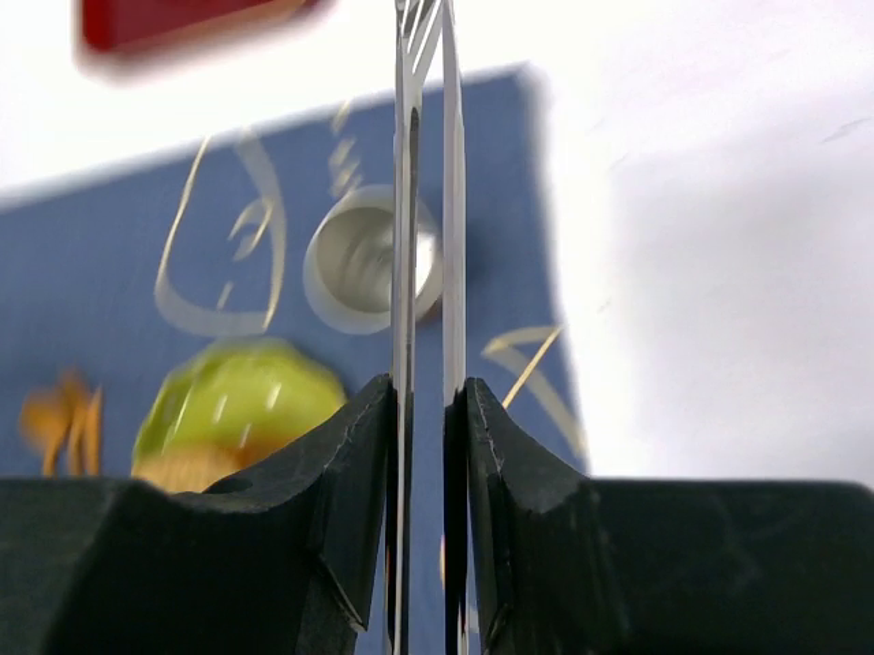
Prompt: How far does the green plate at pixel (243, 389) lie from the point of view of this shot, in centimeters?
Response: 40.6

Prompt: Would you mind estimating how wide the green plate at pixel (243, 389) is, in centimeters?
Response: 8.0

